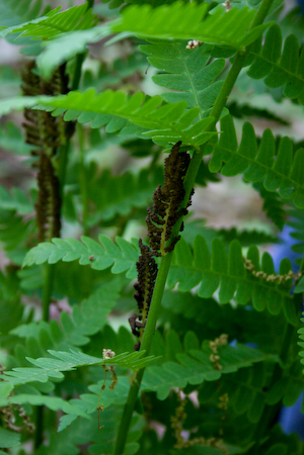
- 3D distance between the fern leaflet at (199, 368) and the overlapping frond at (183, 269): 5 centimeters
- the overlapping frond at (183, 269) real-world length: 13 centimeters
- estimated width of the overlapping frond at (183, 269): 3 centimeters
